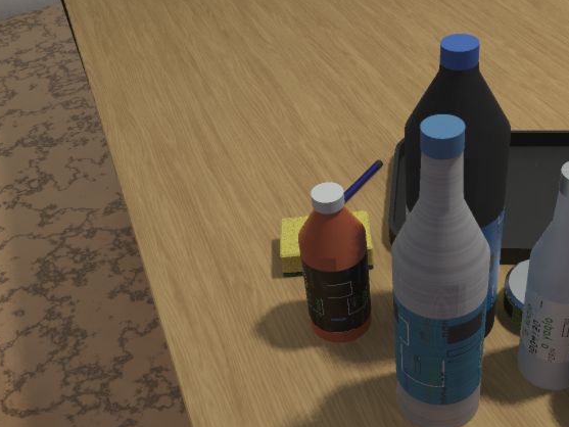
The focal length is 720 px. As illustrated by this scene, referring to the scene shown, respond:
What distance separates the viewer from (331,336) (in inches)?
28.96

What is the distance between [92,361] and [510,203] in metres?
1.200

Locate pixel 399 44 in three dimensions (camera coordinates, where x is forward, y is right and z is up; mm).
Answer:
(1220, 196, 287)

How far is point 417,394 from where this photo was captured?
0.623m

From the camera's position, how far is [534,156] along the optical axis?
3.056 feet

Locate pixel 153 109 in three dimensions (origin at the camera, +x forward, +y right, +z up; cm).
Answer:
(114.7, -20.4, 16.3)

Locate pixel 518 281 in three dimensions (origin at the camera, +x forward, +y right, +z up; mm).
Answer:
(725, 237, -69)

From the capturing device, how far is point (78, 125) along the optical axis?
2.606 metres

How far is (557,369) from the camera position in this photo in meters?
0.643

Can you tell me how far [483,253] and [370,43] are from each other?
0.770 meters

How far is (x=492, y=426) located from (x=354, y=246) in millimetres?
203

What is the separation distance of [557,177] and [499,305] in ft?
0.770

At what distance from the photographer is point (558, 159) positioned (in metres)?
0.920

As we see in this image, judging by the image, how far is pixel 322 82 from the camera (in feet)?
3.780

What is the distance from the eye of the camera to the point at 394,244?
0.559m

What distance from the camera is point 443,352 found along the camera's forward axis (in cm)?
57.6

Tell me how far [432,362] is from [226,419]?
0.704 feet
